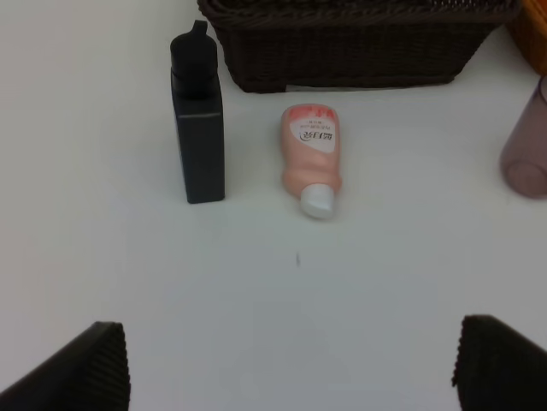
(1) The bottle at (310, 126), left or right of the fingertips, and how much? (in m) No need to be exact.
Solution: 0.03 metres right
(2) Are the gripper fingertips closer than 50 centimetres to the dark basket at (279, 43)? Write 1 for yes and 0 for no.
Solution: 1
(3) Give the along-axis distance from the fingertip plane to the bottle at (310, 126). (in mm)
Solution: 356 millimetres
